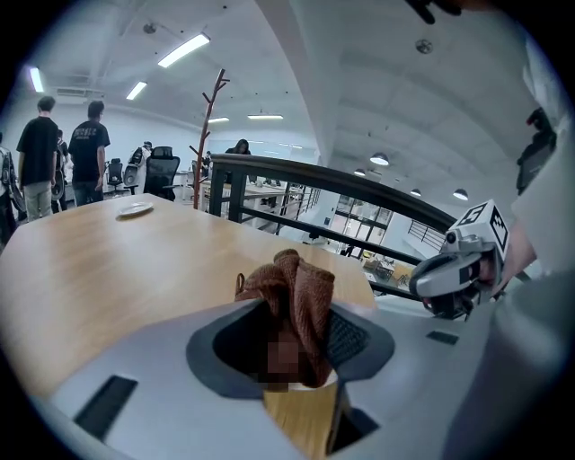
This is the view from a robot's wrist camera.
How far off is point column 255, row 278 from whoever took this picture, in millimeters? 106 mm.
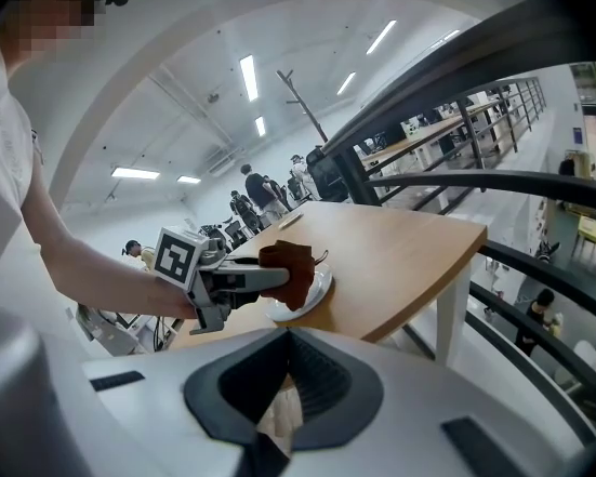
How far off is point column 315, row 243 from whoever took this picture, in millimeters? 468 mm.
